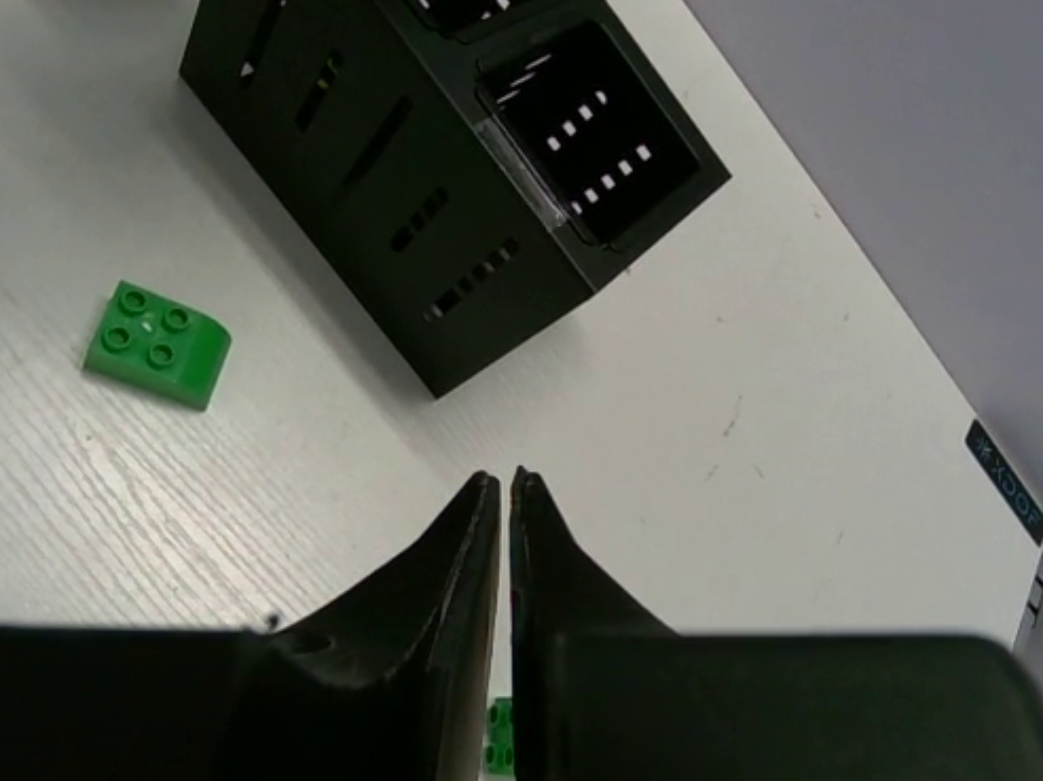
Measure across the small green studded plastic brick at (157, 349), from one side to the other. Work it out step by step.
Actual size ≈ 3.4 cm
Edge pixels: (144, 387), (174, 303)
Size in pixels = √((174 - 144)² + (387 - 303)²) = 89 px
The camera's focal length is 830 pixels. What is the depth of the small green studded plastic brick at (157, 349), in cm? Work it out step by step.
Distance from the camera = focal length × actual size / size in pixels = 830 × 3.4 / 89 = 31.7 cm
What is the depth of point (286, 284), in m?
0.369
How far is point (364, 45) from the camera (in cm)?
28.9
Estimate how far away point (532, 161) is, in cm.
29.0
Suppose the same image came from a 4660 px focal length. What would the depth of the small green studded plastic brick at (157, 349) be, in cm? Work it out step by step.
Distance from the camera = focal length × actual size / size in pixels = 4660 × 3.4 / 89 = 178.0 cm
